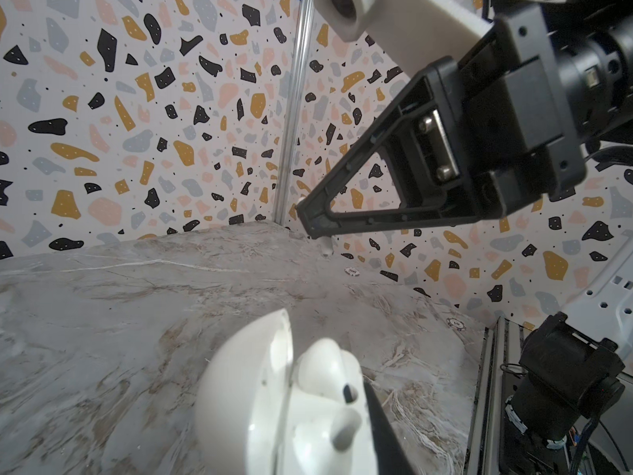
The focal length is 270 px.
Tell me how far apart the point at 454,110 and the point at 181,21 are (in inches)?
26.57

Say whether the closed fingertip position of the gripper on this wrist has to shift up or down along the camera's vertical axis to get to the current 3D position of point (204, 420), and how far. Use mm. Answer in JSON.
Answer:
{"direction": "up", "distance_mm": 18}

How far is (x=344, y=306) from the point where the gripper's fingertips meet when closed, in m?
0.452

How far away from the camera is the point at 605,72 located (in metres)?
0.117

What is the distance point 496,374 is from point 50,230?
2.768 ft

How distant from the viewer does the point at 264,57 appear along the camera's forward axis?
0.750 meters

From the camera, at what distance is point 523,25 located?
0.093m

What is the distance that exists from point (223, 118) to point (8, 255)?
0.492m

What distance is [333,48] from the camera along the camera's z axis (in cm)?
78.8

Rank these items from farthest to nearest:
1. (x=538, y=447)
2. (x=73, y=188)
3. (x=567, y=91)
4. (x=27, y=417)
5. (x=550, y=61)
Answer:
1. (x=73, y=188)
2. (x=538, y=447)
3. (x=27, y=417)
4. (x=567, y=91)
5. (x=550, y=61)

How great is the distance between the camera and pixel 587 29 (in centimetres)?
12.4

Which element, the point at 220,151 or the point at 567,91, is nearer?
the point at 567,91

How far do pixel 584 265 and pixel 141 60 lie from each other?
98.0 cm

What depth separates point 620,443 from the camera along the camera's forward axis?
35.2 centimetres

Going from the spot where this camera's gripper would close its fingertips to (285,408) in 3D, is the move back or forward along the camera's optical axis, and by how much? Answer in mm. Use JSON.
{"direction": "back", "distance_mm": 31}

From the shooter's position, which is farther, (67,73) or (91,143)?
(91,143)

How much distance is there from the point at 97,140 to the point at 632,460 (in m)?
0.981

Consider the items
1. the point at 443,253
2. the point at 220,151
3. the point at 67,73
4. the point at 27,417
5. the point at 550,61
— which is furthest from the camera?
the point at 220,151

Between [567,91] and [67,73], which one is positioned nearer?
[567,91]

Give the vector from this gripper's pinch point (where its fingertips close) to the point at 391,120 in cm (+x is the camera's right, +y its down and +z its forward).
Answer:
(3.1, -10.4, 2.9)

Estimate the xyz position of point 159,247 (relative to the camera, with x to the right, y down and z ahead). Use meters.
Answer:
(-0.347, 0.023, 0.604)

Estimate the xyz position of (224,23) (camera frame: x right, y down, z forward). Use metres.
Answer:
(-0.209, -0.455, 0.641)

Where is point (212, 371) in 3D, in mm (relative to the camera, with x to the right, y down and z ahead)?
(-24, 30, 63)

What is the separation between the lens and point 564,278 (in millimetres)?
562

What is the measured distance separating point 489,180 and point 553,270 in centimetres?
65.9

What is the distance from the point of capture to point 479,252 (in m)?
0.646

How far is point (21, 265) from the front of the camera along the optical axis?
0.454 meters
